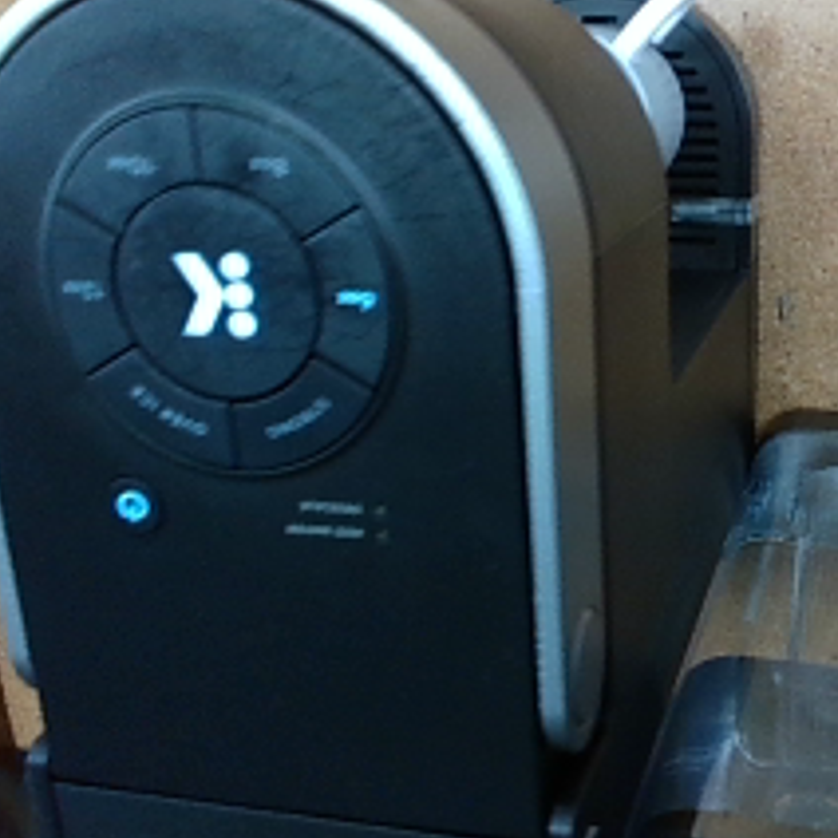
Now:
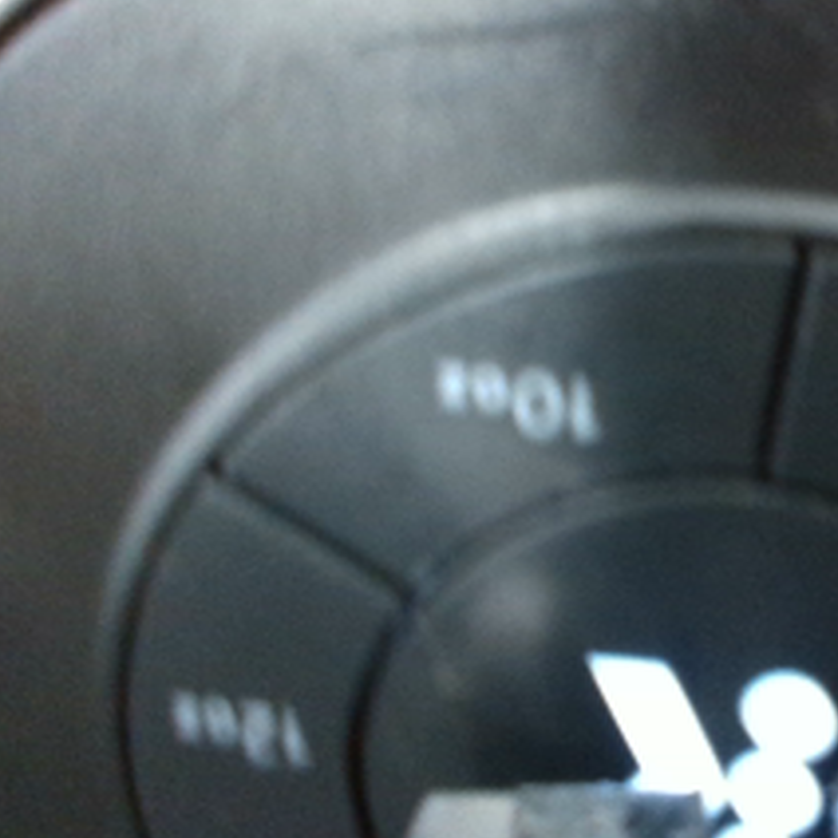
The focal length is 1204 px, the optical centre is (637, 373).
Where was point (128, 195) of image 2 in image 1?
[25, 117]
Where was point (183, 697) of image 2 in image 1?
[66, 282]
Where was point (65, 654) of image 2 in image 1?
[33, 270]
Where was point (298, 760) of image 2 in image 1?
[100, 299]
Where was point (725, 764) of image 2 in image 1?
[222, 288]
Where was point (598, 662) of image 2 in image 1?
[176, 255]
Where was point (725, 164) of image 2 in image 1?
[165, 84]
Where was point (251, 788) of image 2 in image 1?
[89, 312]
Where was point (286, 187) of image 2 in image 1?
[61, 109]
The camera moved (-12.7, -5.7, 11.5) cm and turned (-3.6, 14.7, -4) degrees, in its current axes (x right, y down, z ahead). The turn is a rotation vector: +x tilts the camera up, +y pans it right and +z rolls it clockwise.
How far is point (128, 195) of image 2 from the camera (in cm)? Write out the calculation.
Match in image 1: (25, 117)
Lens distortion: small
With the camera's turn undone = (25, 117) rotated by (3.6, -14.7, 4) degrees = (-423, -85)
Disparity in x = -423 − 128 = -551 px
Pixels from centre = -423 − 637 = -1060 px
Depth = (focal length × move right − pixels from centre × move ahead) ÷ disparity = (1204 × (-12.7) − (-1060) × 11.5) ÷ (-551) = (-15290.8 − (-12190)) ÷ (-551) = -3100.8 ÷ (-551) = 5.6 cm
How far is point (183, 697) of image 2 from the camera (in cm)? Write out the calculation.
Match in image 1: (66, 282)
Lens distortion: small
With the camera's turn undone = (66, 282) rotated by (3.6, -14.7, 4) degrees = (-370, 122)
Disparity in y = 122 − 697 = -575 px
Pixels from centre = 122 − 373 = -251 px
Depth = (focal length × move down − pixels from centre × move ahead) ÷ disparity = (1204 × (-5.7) − (-251) × 11.5) ÷ (-575) = (-6862.8 − (-2886.5)) ÷ (-575) = -3976.3 ÷ (-575) = 6.9 cm
